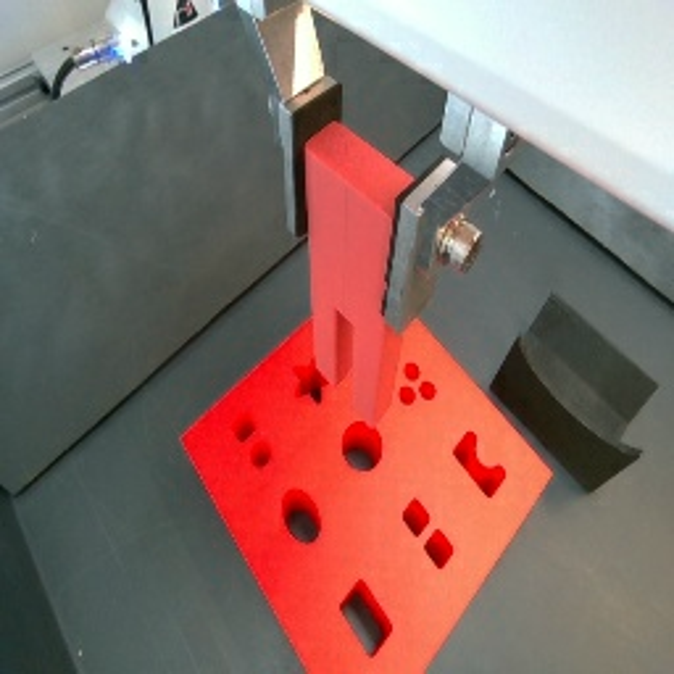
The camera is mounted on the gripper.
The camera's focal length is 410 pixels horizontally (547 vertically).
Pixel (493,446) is forty-nine millimetres above the table.
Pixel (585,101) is three hundred fifty millimetres above the table.
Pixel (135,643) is zero millimetres above the table.
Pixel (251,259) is nineteen millimetres above the table.
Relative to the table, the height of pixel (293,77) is three hundred thirteen millimetres.
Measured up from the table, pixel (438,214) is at three hundred thirteen millimetres.
